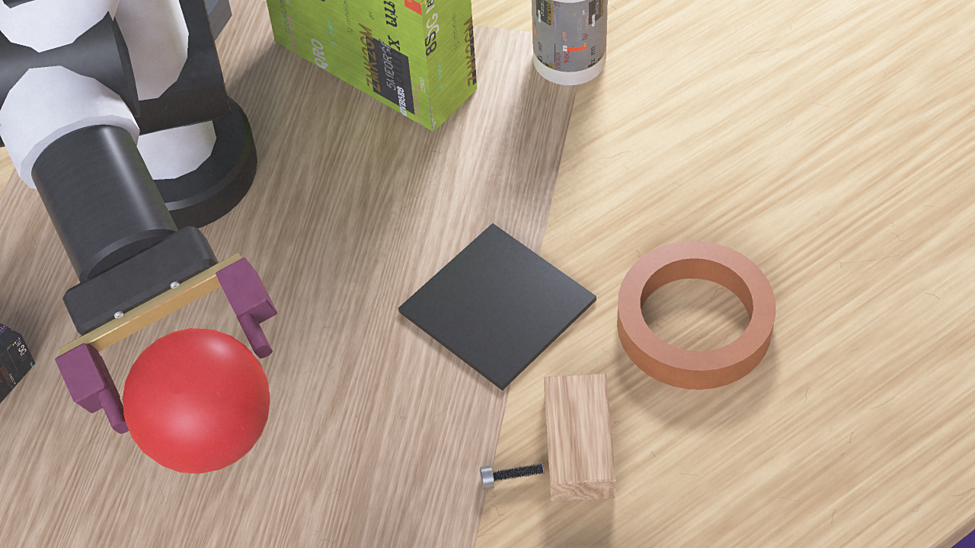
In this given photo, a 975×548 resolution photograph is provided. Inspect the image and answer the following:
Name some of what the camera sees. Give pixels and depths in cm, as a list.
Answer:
- block (579, 438): 106.8 cm

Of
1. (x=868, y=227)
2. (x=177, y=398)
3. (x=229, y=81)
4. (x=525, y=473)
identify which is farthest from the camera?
(x=229, y=81)

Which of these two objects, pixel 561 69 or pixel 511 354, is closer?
pixel 511 354

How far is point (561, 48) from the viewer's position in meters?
1.243

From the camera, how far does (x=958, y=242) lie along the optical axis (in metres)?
1.176

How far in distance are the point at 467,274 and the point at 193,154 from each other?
213 mm

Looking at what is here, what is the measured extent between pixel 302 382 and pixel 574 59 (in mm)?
326

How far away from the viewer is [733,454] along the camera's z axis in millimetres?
1086

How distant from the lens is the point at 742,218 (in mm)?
1196

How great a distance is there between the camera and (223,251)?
119.7cm

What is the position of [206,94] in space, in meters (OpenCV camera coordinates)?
(-0.189, -0.120, 1.121)

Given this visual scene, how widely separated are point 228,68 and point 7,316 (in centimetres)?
26.7

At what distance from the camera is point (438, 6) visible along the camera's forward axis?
3.819ft

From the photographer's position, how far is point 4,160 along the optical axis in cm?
125.5

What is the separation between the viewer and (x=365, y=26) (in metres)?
1.209

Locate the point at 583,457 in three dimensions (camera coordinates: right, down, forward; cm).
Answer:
(6.1, 11.7, 106.0)

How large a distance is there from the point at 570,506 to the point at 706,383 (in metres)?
0.126

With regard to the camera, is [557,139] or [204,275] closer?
[204,275]
